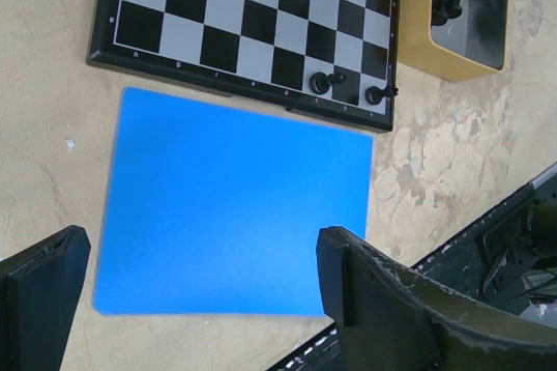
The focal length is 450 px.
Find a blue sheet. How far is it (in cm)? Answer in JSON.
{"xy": [232, 181], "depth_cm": 35.1}
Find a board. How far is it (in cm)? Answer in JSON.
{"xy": [247, 3], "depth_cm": 35.4}
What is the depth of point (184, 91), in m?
0.343
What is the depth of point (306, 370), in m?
0.377
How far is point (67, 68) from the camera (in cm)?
30.5
